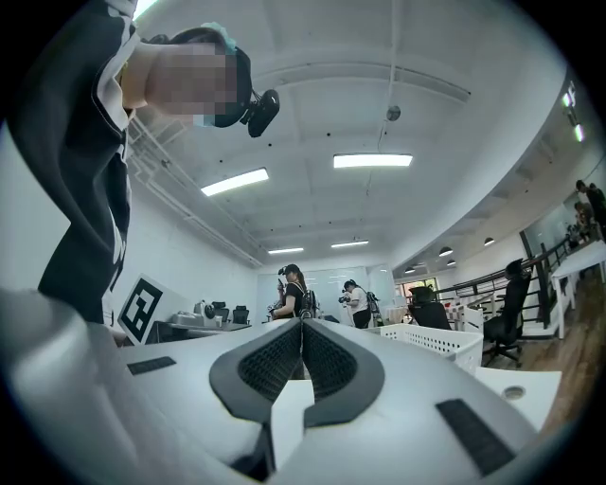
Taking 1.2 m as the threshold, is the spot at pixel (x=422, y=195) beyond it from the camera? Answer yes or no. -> yes
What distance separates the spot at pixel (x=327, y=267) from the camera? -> 5.54 m
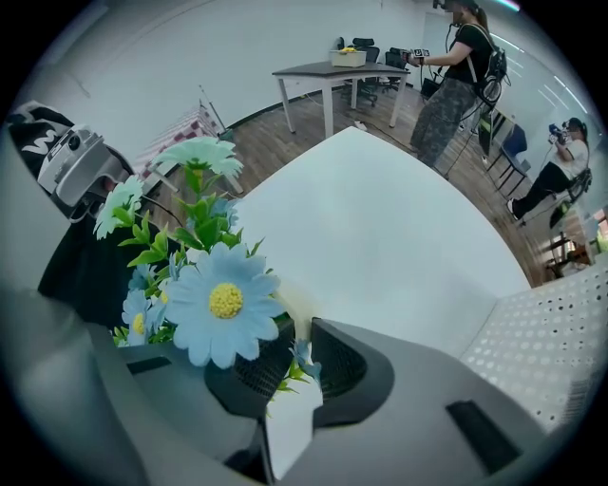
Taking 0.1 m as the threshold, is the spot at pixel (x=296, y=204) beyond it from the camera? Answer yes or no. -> yes
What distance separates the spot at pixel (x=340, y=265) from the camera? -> 0.19 m
